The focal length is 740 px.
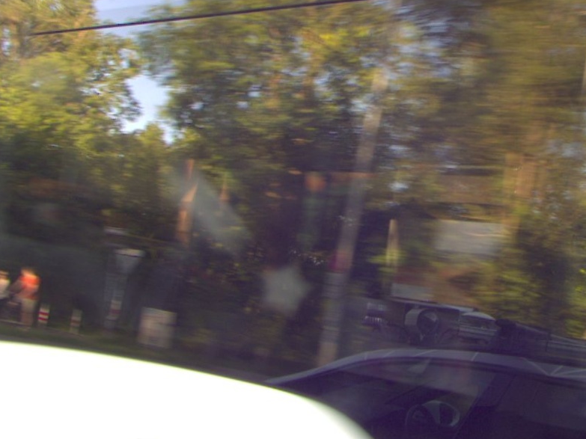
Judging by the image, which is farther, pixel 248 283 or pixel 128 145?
pixel 248 283

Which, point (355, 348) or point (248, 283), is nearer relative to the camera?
point (355, 348)

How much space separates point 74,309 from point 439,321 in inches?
36.8

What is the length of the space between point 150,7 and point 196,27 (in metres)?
0.18

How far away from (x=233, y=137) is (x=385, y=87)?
833 millimetres

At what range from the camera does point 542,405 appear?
9.06 feet

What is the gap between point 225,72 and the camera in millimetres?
2210

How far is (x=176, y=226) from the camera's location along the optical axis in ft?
6.70

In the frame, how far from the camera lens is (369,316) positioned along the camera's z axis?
163cm

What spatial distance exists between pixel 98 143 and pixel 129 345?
0.55m

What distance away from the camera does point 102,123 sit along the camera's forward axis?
1.88 meters

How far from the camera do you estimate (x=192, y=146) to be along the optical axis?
211 cm

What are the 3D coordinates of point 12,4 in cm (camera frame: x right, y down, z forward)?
(-81, -59, 233)

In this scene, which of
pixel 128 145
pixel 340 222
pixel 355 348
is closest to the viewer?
pixel 355 348

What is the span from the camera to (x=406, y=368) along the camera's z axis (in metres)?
1.95

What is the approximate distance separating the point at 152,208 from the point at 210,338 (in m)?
0.51

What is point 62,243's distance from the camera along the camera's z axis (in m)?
1.96

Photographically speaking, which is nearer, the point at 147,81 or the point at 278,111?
the point at 147,81

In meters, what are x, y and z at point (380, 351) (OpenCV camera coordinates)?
(0.19, 0.28, 1.60)

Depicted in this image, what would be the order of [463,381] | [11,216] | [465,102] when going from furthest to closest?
[463,381]
[11,216]
[465,102]

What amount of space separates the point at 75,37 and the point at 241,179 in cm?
60

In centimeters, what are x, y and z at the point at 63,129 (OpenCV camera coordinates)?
(-58, -22, 200)

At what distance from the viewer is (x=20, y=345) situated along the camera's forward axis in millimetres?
1956
